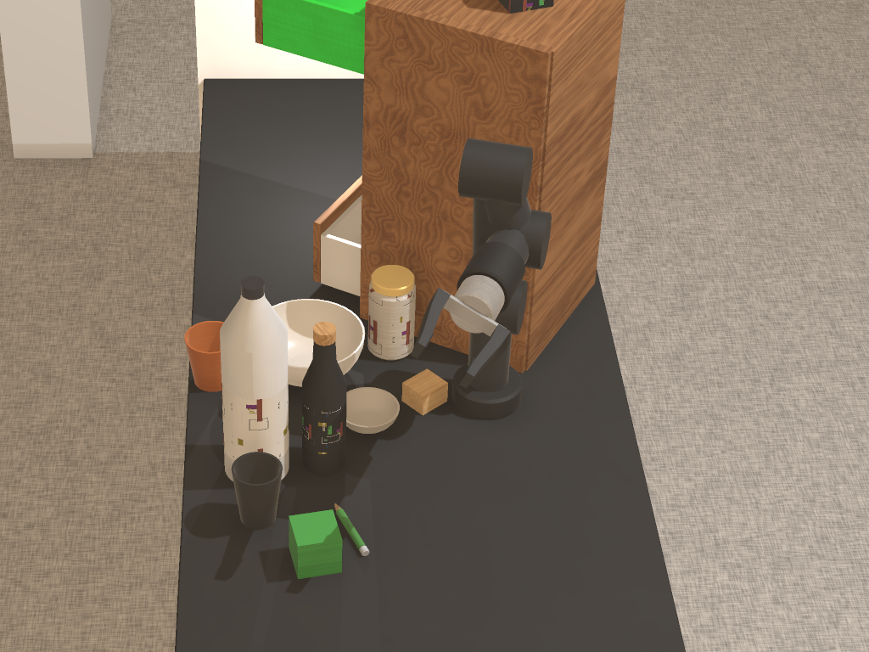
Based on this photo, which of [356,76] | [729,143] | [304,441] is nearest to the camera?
[304,441]

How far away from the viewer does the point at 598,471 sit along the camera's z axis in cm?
268.4

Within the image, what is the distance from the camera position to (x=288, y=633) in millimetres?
2418

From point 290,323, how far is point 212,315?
0.141 meters

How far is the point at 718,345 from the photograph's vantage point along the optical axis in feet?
13.222

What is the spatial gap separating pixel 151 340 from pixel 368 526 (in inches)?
59.04

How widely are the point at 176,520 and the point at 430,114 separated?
1185mm

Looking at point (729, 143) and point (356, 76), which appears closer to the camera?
point (356, 76)

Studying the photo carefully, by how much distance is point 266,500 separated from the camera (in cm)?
253.0

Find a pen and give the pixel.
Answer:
[351, 531]

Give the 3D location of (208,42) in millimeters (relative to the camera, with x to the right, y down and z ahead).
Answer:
(-402, -504, 3451)

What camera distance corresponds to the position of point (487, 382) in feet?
9.014

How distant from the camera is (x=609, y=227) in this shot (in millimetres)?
4363

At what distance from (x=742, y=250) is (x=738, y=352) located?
0.374 m

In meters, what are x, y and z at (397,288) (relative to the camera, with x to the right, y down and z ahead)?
(-0.053, -0.054, 2.784)

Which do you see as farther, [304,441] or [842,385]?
[842,385]

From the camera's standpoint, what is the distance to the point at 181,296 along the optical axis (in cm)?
409.6

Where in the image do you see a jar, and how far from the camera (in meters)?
(391,312), 2.803 meters

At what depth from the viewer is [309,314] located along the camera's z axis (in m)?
2.871
